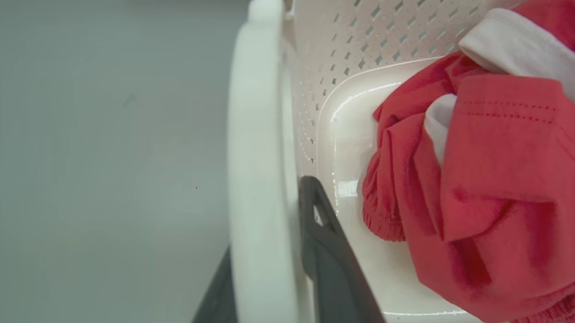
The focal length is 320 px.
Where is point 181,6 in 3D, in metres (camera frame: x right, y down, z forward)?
(-0.078, -0.115, 0.236)

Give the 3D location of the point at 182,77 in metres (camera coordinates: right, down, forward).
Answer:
(-0.079, -0.064, 0.239)

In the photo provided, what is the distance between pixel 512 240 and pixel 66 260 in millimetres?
295

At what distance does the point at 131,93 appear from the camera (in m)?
0.237

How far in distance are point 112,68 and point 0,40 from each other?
8.7 cm

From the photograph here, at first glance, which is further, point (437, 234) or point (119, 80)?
point (119, 80)

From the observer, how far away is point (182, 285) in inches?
9.36

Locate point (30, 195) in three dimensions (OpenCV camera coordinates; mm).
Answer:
(-199, 26, 236)

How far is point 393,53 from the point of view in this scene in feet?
0.666

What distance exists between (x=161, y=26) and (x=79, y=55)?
2.54 inches

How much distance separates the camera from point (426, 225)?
0.514 ft

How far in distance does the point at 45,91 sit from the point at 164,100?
9.0cm

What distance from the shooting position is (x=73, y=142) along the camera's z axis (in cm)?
23.7

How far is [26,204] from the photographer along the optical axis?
0.236 m

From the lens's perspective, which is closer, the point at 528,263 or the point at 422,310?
the point at 528,263

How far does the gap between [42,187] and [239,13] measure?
20.2 centimetres

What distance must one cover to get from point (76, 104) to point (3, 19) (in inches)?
3.27

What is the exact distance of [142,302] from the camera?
0.790 feet

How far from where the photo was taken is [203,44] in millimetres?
239

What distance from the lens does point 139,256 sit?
242mm
